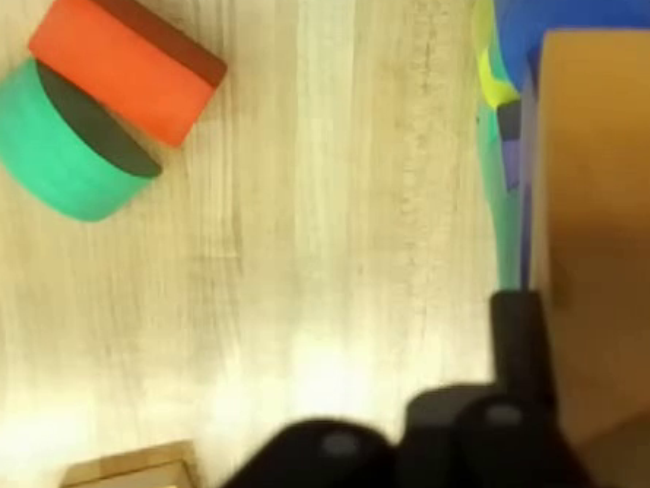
> I want to know how far pixel column 31, row 265 is from pixel column 269, row 140.
a: 6 centimeters
b: 1 centimeter
c: 14 centimeters
d: 3 centimeters
c: 14 centimeters
> I want to know how far pixel column 383, row 178 is from pixel column 6, row 65.
a: 30 centimeters
b: 18 centimeters
b: 18 centimeters
> I want to know how far pixel column 247, row 205 is from pixel column 471, row 46.
a: 49 centimeters
b: 26 centimeters
c: 91 centimeters
d: 14 centimeters
d: 14 centimeters
